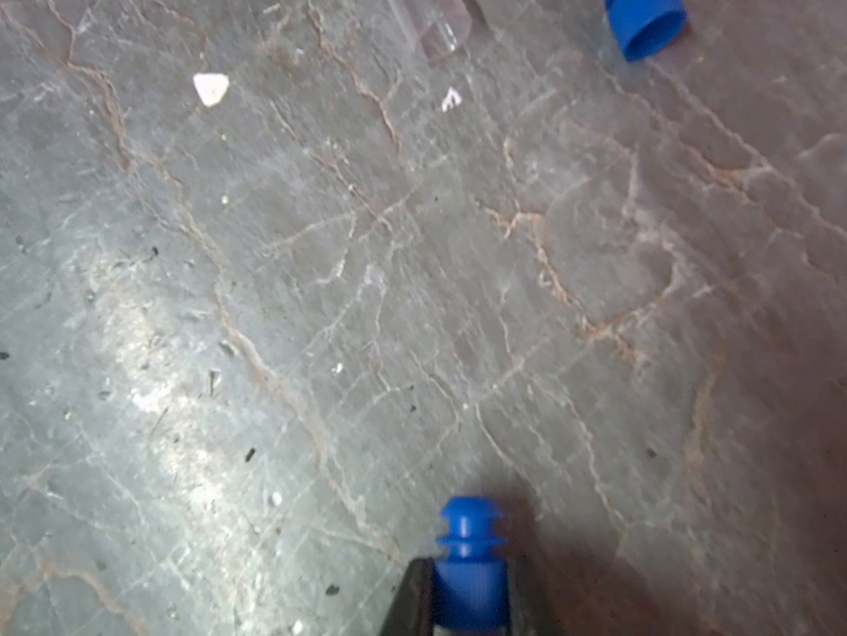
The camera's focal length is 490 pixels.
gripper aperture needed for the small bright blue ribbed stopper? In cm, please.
1.3 centimetres
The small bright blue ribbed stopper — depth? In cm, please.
8.7 centimetres
